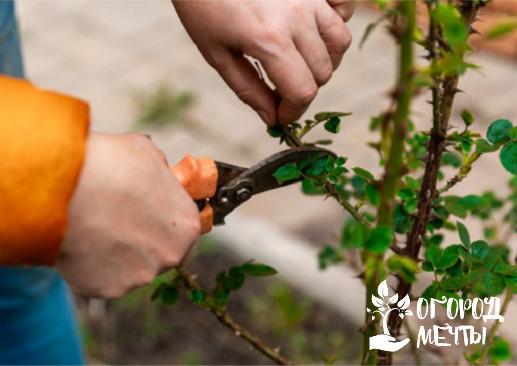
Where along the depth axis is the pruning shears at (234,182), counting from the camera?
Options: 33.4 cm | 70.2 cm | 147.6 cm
70.2 cm
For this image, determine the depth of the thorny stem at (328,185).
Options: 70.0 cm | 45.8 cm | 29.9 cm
70.0 cm
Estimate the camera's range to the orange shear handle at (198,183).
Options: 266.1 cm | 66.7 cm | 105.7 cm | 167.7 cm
66.7 cm
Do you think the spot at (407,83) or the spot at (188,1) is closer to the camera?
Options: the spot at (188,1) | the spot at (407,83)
the spot at (407,83)
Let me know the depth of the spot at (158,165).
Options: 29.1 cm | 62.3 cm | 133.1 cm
62.3 cm
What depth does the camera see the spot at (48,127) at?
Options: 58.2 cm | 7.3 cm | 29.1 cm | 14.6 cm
58.2 cm
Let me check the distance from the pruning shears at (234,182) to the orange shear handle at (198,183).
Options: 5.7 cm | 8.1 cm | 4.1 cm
4.1 cm
